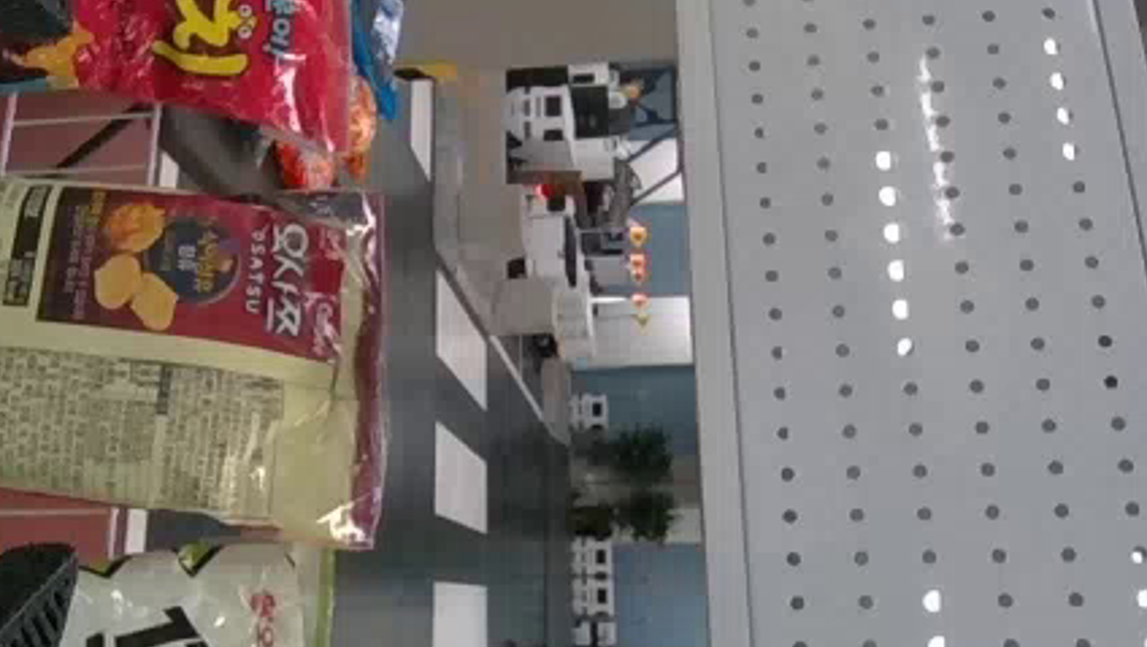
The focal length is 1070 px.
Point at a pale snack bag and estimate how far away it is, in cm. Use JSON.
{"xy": [150, 347], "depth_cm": 40.8}
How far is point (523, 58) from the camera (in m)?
2.693
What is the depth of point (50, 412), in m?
0.395
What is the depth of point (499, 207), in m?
6.715
